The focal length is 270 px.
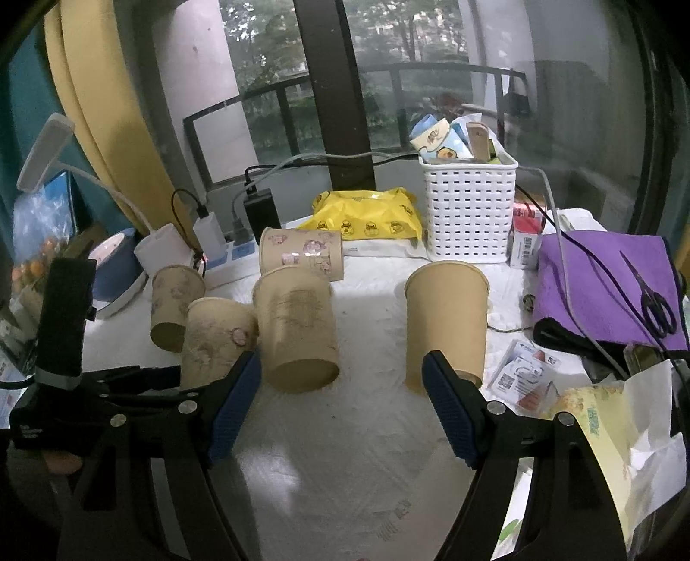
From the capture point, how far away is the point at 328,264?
0.865 ft

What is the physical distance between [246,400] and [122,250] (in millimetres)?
409

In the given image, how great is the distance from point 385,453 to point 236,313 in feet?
0.50

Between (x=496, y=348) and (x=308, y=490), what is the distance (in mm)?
176

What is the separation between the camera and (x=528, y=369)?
0.16 m

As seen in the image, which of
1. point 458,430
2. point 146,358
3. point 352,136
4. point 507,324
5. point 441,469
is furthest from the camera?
point 352,136

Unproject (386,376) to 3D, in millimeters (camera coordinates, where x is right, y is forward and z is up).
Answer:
(34, 194, -72)

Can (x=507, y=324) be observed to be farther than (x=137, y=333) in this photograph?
No

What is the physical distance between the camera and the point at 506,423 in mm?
61

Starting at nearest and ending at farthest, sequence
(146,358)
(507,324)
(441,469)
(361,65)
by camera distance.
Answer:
(441,469) → (507,324) → (146,358) → (361,65)

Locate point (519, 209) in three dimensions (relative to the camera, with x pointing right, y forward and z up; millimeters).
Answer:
(202, 245, 84)

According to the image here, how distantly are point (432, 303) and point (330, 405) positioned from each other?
0.10 meters

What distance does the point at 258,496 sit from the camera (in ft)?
0.43

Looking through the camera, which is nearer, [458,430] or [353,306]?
[458,430]

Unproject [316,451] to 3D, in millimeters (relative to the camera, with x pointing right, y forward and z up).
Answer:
(-18, 156, -116)

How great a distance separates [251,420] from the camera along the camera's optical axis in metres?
0.18

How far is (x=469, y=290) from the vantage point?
162 millimetres

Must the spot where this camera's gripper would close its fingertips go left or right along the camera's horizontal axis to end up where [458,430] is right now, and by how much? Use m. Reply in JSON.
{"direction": "right", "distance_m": 0.036}

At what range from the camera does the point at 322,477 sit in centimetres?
14.0

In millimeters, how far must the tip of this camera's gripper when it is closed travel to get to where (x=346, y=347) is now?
96

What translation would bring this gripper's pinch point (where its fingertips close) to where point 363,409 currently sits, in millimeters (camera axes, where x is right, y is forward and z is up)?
(14, 47, -55)

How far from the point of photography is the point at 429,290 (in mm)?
172

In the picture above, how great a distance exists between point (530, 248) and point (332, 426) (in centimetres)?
25.1

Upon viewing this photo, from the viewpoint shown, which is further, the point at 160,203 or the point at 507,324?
the point at 160,203

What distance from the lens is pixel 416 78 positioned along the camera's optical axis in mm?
522

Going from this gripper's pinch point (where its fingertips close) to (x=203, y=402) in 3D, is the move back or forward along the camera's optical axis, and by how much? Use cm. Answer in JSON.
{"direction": "back", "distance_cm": 5.7}

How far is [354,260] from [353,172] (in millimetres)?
148
